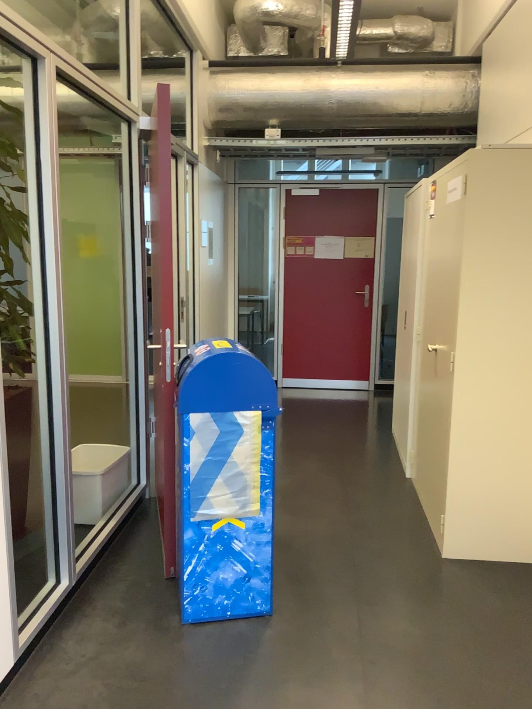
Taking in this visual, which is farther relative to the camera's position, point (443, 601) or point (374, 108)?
point (374, 108)

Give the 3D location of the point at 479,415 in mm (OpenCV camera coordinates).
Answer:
(984, 316, 2707)

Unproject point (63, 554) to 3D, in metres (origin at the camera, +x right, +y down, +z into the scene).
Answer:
(-0.82, 0.84, 2.40)

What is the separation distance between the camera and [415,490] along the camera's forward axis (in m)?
3.39

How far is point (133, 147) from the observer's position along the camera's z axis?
312cm

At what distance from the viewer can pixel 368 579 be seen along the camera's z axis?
8.60 feet

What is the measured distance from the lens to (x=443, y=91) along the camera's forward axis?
4.54 m

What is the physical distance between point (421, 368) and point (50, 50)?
238 centimetres

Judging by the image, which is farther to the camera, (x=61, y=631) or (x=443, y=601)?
(x=443, y=601)

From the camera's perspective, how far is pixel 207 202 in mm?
4836

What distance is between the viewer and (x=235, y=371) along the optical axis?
2.20 meters

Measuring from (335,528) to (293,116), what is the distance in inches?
128

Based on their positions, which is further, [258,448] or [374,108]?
[374,108]

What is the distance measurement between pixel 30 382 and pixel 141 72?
205cm

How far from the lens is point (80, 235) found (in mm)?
3072

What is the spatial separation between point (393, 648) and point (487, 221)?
176 cm

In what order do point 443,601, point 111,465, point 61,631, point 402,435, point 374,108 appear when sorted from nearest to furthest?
point 61,631 → point 443,601 → point 111,465 → point 402,435 → point 374,108

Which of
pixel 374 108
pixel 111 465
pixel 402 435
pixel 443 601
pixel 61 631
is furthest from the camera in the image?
pixel 374 108

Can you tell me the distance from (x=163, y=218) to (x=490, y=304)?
1777 mm

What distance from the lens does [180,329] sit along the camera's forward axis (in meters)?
4.62

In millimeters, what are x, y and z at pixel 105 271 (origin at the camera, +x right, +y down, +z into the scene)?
(-856, -404, 3162)

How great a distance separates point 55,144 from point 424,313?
213 cm

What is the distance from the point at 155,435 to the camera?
3.38 meters
